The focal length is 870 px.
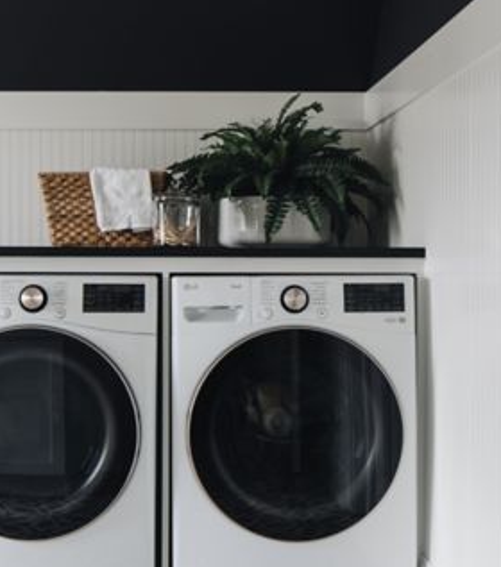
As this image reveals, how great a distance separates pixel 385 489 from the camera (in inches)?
91.0

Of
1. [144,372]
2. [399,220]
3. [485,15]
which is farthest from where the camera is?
[399,220]

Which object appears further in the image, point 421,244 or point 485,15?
point 421,244

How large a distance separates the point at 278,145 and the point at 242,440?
887 mm

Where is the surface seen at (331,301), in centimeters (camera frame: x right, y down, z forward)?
(21, 5, 232)

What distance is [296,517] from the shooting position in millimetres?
2294

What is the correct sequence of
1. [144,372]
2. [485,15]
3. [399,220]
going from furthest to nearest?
[399,220]
[144,372]
[485,15]

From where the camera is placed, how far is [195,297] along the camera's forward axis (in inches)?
90.7

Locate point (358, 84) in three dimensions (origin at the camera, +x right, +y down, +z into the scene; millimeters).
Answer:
(373, -688, 3107)

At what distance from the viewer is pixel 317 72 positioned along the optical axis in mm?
3088

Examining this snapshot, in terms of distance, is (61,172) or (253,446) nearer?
(253,446)

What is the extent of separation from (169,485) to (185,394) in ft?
0.81

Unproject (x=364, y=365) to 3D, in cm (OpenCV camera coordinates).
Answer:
(30, 22, 232)

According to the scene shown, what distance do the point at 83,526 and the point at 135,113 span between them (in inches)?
58.7

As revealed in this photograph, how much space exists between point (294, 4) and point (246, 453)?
153cm

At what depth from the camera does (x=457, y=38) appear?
6.94 ft

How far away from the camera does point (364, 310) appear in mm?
2324

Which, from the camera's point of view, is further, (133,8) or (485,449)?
(133,8)

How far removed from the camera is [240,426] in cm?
229

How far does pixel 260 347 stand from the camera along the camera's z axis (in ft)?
7.57

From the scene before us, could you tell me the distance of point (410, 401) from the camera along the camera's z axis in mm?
2325

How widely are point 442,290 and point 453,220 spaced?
0.19 metres

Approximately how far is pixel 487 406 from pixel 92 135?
5.83 ft
